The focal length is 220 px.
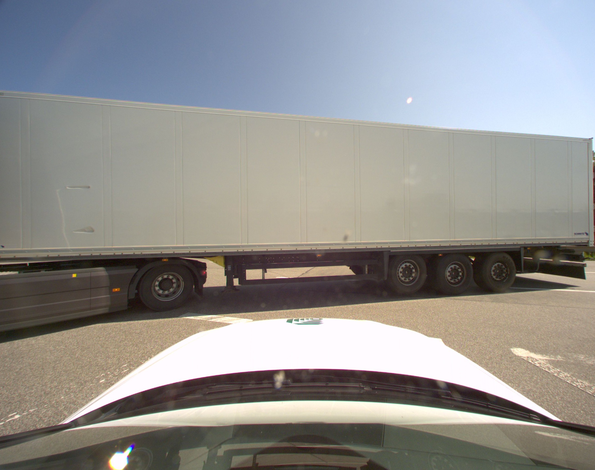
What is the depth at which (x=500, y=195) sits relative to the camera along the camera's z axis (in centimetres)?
562

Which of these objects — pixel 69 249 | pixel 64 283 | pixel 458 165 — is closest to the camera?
pixel 64 283

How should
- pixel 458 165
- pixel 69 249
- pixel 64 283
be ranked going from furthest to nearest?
pixel 458 165, pixel 69 249, pixel 64 283

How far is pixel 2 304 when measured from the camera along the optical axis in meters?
3.43

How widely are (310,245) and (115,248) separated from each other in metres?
3.77

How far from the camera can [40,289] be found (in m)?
3.61

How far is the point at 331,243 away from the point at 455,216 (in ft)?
10.5

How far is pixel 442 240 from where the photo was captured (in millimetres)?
5307

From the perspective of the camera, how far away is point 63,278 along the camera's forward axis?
3787 mm

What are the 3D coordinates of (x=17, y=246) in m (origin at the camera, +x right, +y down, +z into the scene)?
(-5.09, 0.23, 3.99)

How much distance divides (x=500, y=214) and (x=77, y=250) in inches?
368

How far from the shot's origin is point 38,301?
3621 millimetres

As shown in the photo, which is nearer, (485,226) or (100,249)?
(100,249)

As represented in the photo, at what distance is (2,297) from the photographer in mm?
3413

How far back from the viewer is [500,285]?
5.64 m

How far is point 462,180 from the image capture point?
18.0 feet

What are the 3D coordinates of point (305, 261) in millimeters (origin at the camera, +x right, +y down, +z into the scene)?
(135, 914, 7306)

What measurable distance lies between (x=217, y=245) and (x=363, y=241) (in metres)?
3.14

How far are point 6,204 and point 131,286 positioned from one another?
96.1 inches

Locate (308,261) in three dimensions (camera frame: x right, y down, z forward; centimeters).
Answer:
(24, 91, 729)

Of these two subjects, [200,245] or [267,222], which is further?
[267,222]

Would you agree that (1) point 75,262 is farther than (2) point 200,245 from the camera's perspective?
Yes

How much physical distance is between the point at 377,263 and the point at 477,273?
2727 millimetres
